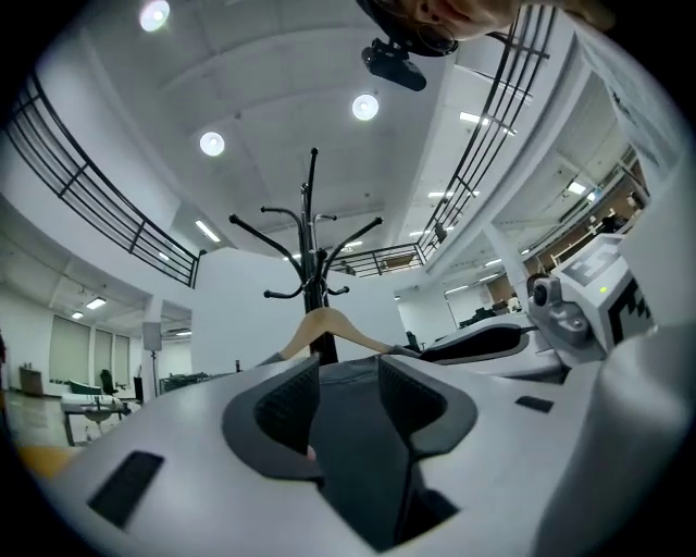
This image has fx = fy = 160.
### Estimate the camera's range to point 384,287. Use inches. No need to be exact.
123 in

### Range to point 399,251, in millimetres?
5204 mm

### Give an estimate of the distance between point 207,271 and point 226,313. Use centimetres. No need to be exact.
119 cm

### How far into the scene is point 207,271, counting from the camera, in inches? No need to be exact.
110 in

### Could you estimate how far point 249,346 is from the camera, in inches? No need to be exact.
89 in

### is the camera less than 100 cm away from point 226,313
nope

